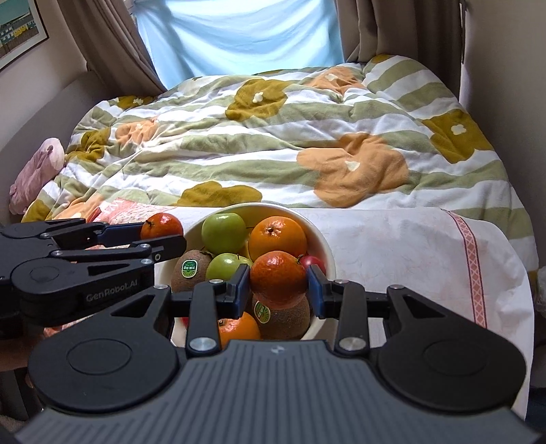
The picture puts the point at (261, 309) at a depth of 0.216 metres.
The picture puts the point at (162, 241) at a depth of 0.176 metres.
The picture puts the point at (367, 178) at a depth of 0.576 metres.
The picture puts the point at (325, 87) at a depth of 0.884 metres.
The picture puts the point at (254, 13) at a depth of 1.078 metres.
